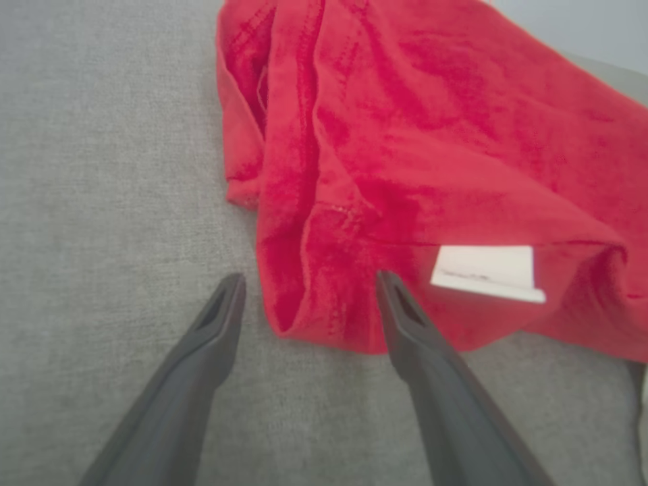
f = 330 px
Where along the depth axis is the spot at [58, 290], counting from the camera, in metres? Maybe 0.093 metres.
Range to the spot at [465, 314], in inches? Around 4.1 inches.
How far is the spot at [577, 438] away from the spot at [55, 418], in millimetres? Roughly 166 millimetres in a straight line.
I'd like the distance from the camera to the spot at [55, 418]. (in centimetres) It's 7.7 centimetres away.
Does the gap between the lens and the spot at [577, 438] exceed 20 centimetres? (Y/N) N
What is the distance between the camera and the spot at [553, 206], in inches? Estimated at 4.1 inches.
